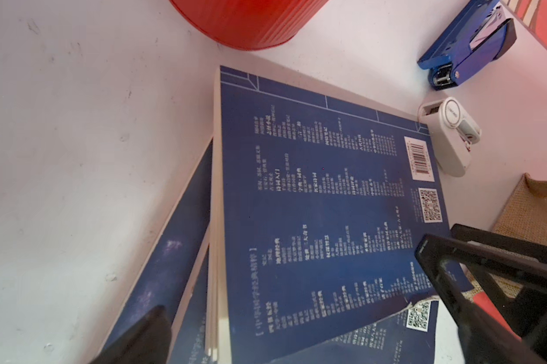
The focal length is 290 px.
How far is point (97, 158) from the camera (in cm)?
14.4
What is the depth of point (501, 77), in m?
0.361
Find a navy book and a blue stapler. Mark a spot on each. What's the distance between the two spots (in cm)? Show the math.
Navy book: pixel (328, 200), depth ~ 17.0 cm
Blue stapler: pixel (480, 35), depth ~ 30.1 cm
Gap across the image ~ 21.5 cm
Depth gap = 30.1 - 17.0 = 13.1 cm
Total distance = sqrt(gap across the image**2 + depth gap**2) = sqrt(21.5**2 + 13.1**2) = 25.2 cm
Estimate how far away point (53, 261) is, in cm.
13.3
